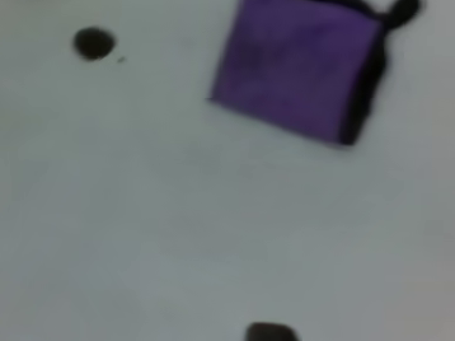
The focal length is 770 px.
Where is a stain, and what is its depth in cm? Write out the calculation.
Pixel: (93, 43)
Endpoints: (73, 43), (116, 43)
Apparent span = 116 - 73 = 43 px
True span ≈ 3.3 cm
Distance = focal length * true span / apparent span = 770 * 3.3 / 43 = 59.1 cm
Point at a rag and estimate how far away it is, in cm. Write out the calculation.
Pixel: (303, 71)
Endpoints: (234, 22), (384, 72)
Apparent span = sqrt((384 - 234)^2 + (72 - 22)^2) = 158 px
True span ≈ 11.4 cm
Distance = focal length * true span / apparent span = 770 * 11.4 / 158 = 55.6 cm
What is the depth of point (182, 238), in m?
0.520
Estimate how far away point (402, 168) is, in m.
0.529
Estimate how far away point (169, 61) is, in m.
0.582
